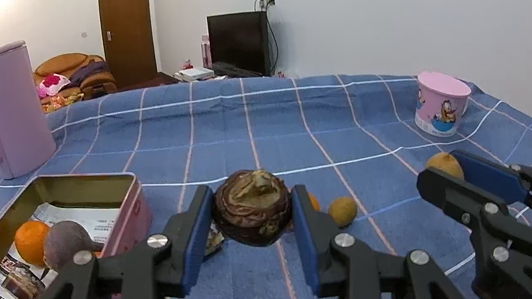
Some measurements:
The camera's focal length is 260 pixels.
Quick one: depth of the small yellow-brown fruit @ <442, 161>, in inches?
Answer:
roughly 4.3 in
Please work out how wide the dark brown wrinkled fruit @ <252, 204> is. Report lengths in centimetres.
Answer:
roughly 3.5 cm
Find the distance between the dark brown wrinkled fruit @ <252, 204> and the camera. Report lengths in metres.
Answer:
roughly 0.107 m
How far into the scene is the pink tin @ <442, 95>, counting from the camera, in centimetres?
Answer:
roughly 30.8 cm
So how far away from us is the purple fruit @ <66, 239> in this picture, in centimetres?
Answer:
roughly 14.4 cm
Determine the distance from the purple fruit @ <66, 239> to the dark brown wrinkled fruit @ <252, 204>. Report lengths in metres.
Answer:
roughly 0.155 m
